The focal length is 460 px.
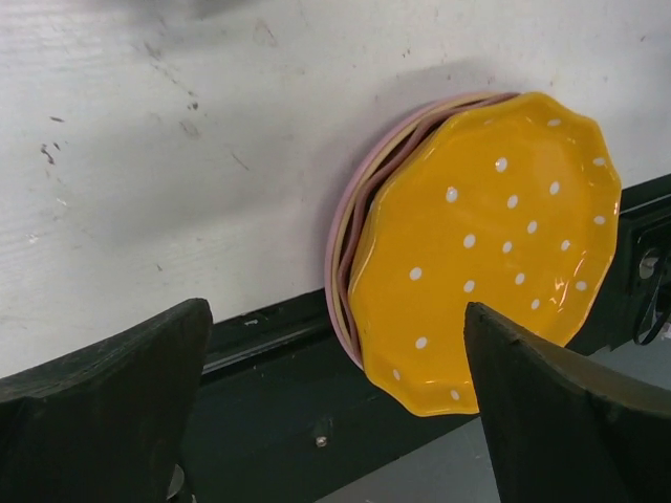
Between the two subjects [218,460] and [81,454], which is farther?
[218,460]

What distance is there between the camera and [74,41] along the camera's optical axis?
0.648 feet

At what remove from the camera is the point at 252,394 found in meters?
0.29

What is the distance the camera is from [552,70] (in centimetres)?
30.7

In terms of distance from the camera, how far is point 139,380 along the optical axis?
10.1cm

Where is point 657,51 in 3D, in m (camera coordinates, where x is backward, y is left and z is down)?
(-0.344, -0.252, -0.156)

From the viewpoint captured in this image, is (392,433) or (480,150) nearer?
(480,150)

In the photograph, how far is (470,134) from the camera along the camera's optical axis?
0.772 feet

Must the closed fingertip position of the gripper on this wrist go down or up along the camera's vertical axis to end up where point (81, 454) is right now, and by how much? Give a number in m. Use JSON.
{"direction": "down", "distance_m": 0.017}

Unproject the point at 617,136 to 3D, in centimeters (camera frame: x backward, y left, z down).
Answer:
(-35.4, -22.6, -9.2)

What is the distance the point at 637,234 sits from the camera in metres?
0.40

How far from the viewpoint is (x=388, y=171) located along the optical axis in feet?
0.75

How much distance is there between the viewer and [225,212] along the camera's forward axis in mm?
247

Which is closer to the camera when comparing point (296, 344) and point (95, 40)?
point (95, 40)

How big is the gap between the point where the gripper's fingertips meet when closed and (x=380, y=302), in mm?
98

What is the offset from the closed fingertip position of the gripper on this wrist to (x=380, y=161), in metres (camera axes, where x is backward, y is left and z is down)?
(-0.088, -0.023, -0.066)

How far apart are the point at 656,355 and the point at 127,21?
57.5 centimetres

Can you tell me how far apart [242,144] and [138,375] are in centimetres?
16.2

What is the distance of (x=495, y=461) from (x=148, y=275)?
19.3 centimetres

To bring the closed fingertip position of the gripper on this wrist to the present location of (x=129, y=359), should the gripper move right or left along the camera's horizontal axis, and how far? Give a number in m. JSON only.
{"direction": "left", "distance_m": 0.044}

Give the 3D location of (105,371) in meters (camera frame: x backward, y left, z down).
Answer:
(-0.088, 0.044, 0.023)

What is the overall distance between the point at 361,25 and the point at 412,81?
44mm

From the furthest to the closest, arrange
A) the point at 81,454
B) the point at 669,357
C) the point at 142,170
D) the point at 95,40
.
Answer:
the point at 669,357 > the point at 142,170 > the point at 95,40 > the point at 81,454

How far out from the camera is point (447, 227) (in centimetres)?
24.8

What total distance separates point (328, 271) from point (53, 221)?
0.441ft

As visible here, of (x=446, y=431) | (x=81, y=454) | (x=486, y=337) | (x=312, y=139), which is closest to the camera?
(x=81, y=454)

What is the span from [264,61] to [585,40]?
0.23 metres
